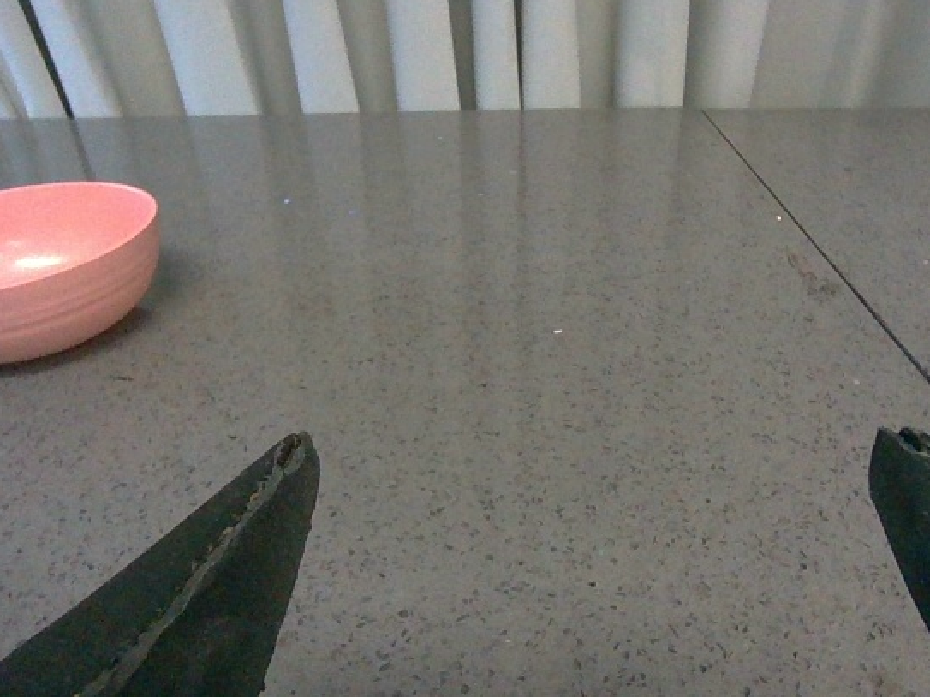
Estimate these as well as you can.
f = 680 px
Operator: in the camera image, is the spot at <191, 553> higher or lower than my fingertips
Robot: The spot at <191, 553> is lower in the camera image.
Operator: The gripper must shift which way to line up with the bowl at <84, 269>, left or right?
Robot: Looks like left.
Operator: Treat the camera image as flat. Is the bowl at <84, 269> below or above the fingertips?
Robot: The bowl at <84, 269> appears above the fingertips in the camera image.
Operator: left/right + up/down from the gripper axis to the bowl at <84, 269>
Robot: Shift 19.7 cm left and 6.8 cm down.
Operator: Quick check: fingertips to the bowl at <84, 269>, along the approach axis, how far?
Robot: 18.3 cm ahead.
